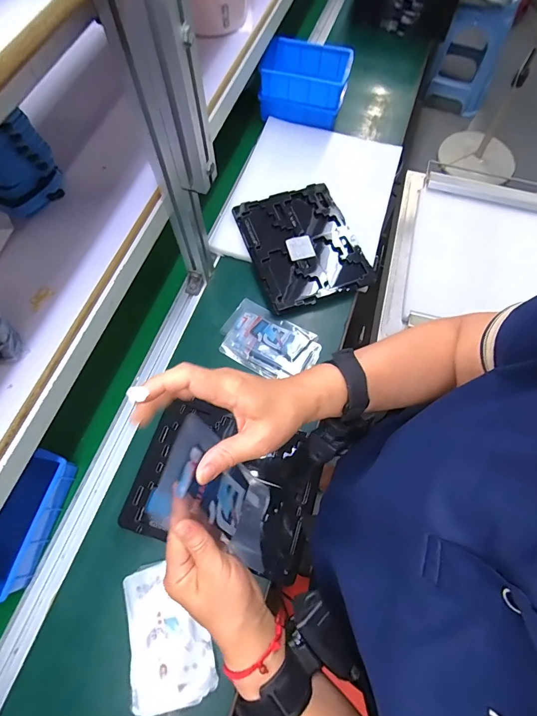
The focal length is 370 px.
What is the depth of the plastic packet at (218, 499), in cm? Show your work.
Edge pixels: (145, 507), (262, 561)
Actual size ≈ 12.8 cm
Size in pixels = √((262 − 145)² + (561 − 507)²) = 129 px
Distance from the camera = focal length × actual size / size in pixels = 370 × 12.8 / 129 = 36.7 cm
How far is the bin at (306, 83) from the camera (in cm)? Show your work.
Edge pixels: (258, 71), (347, 85)
Actual size ≈ 22.0 cm
Size in pixels = √((347 − 258)² + (85 − 71)²) = 90 px
Distance from the camera = focal length × actual size / size in pixels = 370 × 22.0 / 90 = 90.4 cm
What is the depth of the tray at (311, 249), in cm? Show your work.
Edge pixels: (283, 192), (325, 298)
Actual size ≈ 23.9 cm
Size in pixels = √((325 − 283)² + (298 − 192)²) = 114 px
Distance from the camera = focal length × actual size / size in pixels = 370 × 23.9 / 114 = 77.6 cm
